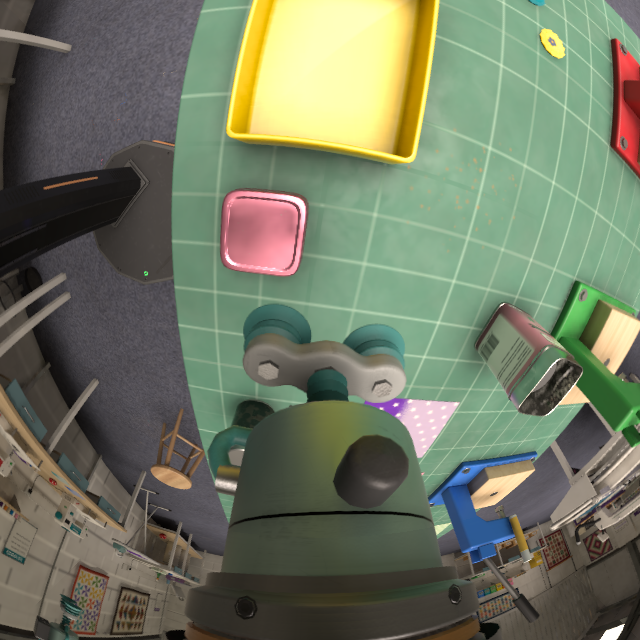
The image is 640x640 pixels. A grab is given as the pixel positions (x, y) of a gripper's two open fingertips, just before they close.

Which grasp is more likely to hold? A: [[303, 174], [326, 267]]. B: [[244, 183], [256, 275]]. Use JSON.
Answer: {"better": "B", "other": "slips"}

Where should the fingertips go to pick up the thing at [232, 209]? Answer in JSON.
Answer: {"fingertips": [[218, 225], [312, 237]]}

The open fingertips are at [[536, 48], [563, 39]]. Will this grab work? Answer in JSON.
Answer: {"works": true}

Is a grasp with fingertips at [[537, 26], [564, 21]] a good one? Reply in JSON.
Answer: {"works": false, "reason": "slips"}

